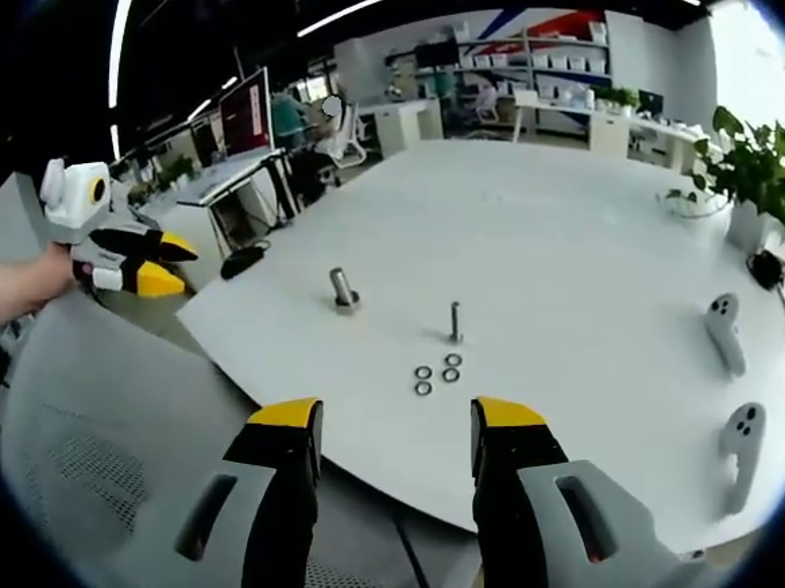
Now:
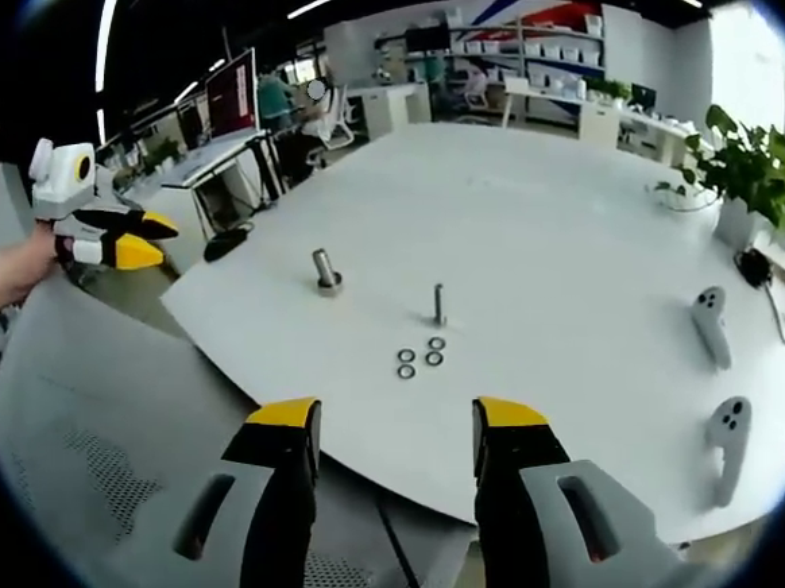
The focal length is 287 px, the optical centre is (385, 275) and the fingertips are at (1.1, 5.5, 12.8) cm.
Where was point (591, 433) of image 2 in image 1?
[602, 443]
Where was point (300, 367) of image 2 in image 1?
[317, 383]
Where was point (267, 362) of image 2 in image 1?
[285, 379]
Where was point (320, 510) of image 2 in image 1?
[325, 515]
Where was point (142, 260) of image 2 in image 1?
[163, 289]
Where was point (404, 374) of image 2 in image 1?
[421, 390]
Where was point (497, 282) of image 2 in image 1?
[511, 298]
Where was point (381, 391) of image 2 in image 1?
[397, 409]
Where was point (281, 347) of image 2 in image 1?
[298, 364]
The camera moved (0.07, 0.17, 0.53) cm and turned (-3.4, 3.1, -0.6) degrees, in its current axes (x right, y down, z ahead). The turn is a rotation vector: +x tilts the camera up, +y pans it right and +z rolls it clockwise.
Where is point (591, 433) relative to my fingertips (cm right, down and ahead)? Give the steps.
In image 1: (602, 443)
Lens distortion: too large to triangulate
Depth by eye ≈ 18.4 cm
Right of the camera ≈ 19.2 cm
Down from the camera ≈ 14.8 cm
From the fingertips = (right, down, depth) - fingertips = (19.2, 14.8, 18.4) - (1.1, 5.5, 12.8) = (18.1, 9.3, 5.6) cm
Between the fingers? no
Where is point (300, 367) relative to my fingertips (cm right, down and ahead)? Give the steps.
In image 1: (317, 383)
Lens distortion: small
Corrected for the turn = (317, 383) rotated by (3.4, -3.1, 0.6) degrees = (301, 365)
Disparity in y = 365 - 367 = -2 px, too small to triangulate
Depth by eye ≈ 30.3 cm
Right of the camera ≈ -9.7 cm
Down from the camera ≈ 10.5 cm
From the fingertips = (right, down, depth) - fingertips = (-9.7, 10.5, 30.3) - (1.1, 5.5, 12.8) = (-10.8, 5.0, 17.5) cm
Between the fingers? no
